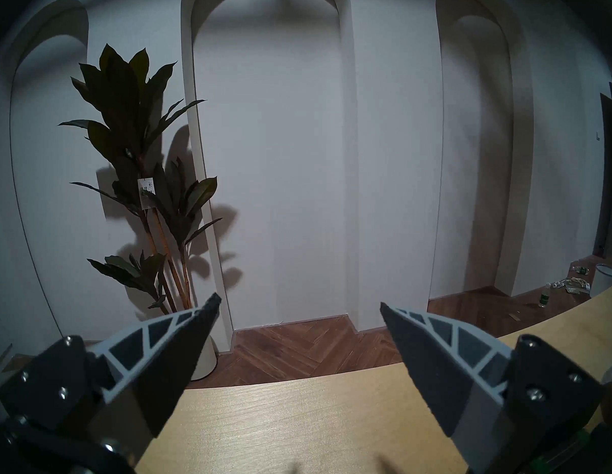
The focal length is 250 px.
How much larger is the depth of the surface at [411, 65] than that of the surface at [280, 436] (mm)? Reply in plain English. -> It's 863 millimeters farther away.
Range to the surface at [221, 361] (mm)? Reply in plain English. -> I'd estimate 1367 millimeters.
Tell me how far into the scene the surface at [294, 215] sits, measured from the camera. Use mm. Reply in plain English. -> 1445 millimeters from the camera.
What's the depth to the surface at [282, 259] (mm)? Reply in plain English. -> 1513 millimeters, roughly.
